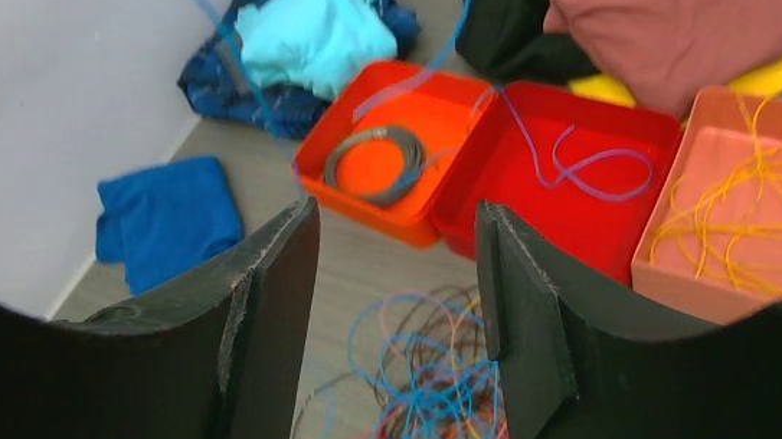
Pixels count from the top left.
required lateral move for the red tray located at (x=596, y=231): right
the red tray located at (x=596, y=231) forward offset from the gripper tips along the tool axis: 7.9 inches
